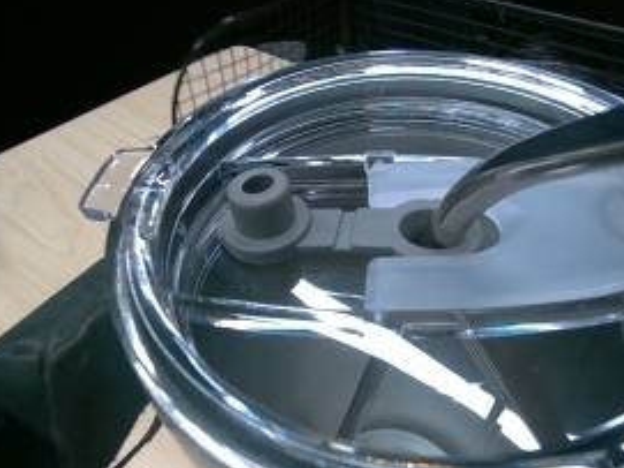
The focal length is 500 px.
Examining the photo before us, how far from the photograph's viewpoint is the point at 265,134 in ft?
0.36

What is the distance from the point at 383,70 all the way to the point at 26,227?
452 millimetres

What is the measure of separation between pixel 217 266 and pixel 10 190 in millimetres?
517

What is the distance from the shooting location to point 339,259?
7.8 centimetres

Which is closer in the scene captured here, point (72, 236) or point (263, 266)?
point (263, 266)

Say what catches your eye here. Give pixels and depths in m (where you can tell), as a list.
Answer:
- bent metal straw (622, 125)
- clear lid (452, 333)
- basket (256, 56): 0.693 m

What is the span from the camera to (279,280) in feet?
0.26

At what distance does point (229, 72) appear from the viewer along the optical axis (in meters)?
0.67

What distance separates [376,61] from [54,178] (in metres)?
0.49

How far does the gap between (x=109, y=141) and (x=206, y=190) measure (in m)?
0.52

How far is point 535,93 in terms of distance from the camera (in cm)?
10.8

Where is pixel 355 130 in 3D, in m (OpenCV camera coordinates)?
(0.011, -0.025, 0.121)

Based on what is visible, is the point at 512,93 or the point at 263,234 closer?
the point at 263,234

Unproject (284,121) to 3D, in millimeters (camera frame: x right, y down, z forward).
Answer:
(-6, -25, 112)

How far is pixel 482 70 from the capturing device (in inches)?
4.46

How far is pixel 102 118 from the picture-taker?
0.60 meters

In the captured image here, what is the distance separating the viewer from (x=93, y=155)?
550 mm
